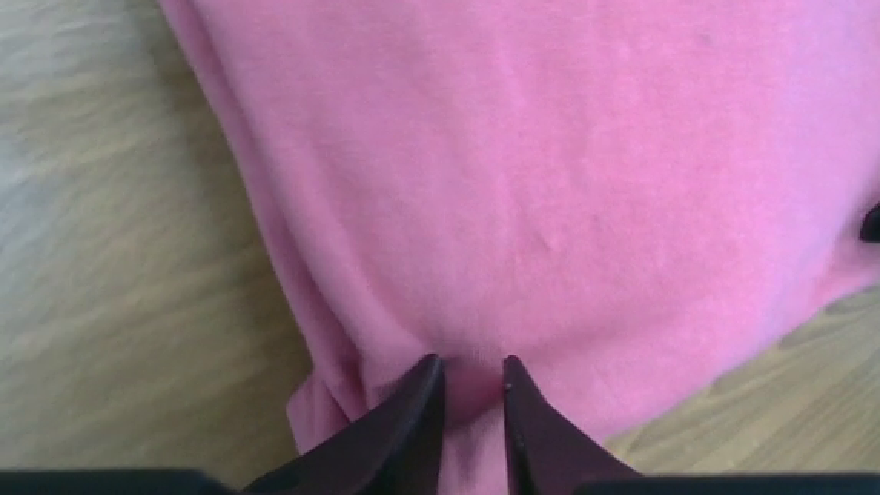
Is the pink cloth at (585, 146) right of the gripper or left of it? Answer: right
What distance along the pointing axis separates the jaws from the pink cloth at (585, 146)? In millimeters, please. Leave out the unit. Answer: 57
